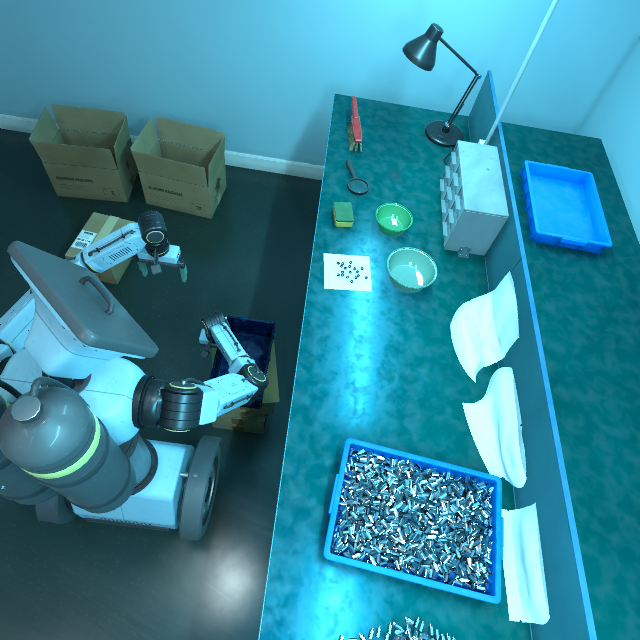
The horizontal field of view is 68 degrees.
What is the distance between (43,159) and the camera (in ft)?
7.86

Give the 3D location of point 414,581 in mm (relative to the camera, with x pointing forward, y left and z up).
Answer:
(1063, -213, -589)

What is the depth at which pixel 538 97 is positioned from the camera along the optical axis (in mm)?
2377

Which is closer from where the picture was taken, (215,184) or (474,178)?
(474,178)

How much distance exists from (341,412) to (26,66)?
8.411 ft

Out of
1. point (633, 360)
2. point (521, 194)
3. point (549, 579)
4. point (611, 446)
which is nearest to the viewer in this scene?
point (549, 579)

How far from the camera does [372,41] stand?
2.23 metres

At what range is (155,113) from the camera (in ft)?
8.75

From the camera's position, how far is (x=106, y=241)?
4.180 feet

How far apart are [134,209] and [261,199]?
710mm

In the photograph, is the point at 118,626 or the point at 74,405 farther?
the point at 118,626

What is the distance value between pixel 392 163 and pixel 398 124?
10.62 inches

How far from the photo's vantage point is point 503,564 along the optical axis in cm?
115.6

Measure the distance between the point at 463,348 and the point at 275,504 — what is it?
0.99 meters

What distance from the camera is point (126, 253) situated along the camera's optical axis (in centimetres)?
129.4

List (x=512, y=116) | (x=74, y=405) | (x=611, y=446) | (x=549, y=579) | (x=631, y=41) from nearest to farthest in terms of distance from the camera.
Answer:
1. (x=74, y=405)
2. (x=549, y=579)
3. (x=611, y=446)
4. (x=631, y=41)
5. (x=512, y=116)

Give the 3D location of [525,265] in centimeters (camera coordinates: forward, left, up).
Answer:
(139.7, -60.7, 16.1)

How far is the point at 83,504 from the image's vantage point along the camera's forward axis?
1.02 m

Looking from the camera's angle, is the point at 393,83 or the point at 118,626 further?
the point at 393,83

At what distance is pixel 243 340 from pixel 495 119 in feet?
4.27

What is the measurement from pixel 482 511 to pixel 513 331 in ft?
1.69

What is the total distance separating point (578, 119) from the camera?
2454 millimetres

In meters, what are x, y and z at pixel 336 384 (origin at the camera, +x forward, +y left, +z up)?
(1.368, -0.048, -0.187)
